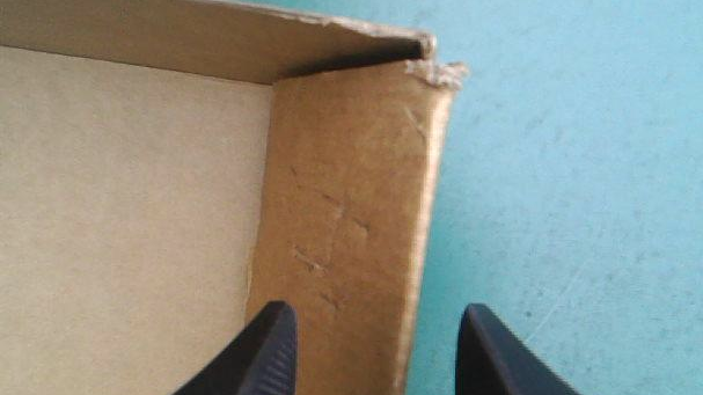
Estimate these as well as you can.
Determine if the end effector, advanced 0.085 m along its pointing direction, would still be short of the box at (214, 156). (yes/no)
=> Yes.
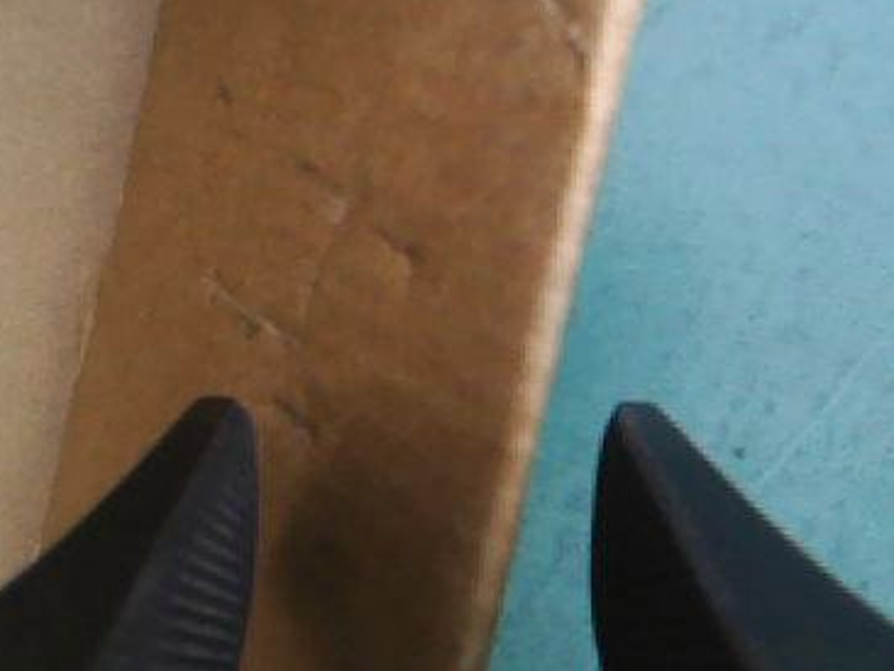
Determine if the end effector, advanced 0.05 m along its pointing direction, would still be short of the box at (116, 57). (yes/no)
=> Yes.
